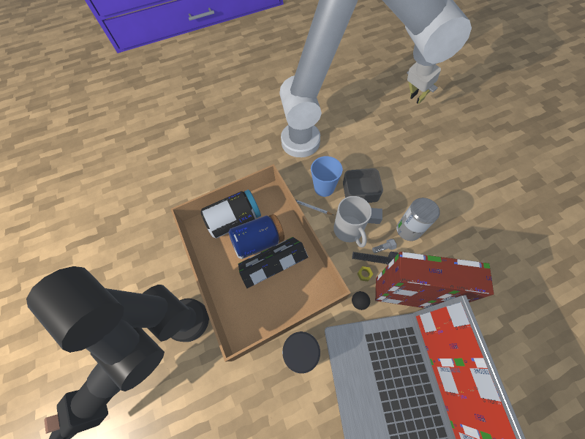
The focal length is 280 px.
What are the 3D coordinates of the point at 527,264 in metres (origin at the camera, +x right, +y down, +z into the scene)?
(0.593, 0.114, 0.711)

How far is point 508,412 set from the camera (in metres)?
0.413

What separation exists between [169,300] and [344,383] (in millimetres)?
404

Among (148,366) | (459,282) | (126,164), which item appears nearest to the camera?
(148,366)

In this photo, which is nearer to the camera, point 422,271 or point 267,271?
point 422,271

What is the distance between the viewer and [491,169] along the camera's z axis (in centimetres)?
83.8

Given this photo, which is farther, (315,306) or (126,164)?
(126,164)

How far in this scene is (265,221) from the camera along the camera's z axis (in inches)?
27.40

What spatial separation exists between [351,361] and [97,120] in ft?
3.655

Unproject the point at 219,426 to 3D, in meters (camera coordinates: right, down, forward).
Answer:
(-0.152, 0.432, 0.589)

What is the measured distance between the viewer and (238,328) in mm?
668

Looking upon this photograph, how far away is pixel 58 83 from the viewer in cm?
108.5

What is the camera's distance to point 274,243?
705mm

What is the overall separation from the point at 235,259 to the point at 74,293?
1.374 feet

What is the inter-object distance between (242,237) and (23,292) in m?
0.600

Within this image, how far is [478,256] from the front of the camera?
72.5 cm

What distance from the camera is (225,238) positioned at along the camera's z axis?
2.529 feet
